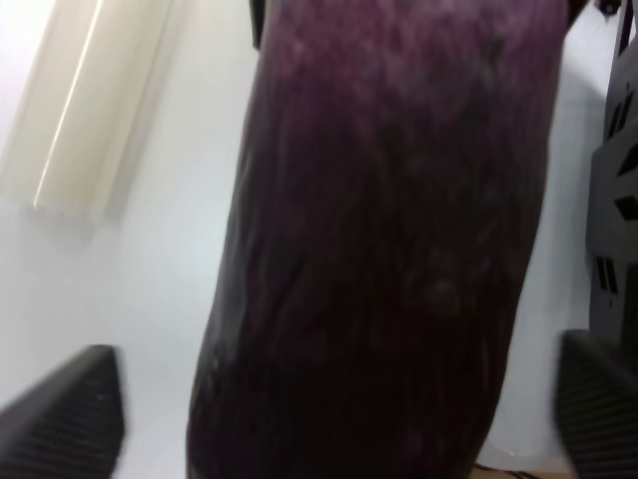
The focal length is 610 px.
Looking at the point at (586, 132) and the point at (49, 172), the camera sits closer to the point at (49, 172).
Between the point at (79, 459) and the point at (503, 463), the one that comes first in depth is the point at (79, 459).
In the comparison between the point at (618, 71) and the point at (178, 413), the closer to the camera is the point at (178, 413).
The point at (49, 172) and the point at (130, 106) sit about 0.062 m from each other.
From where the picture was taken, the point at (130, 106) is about 0.311 m away.
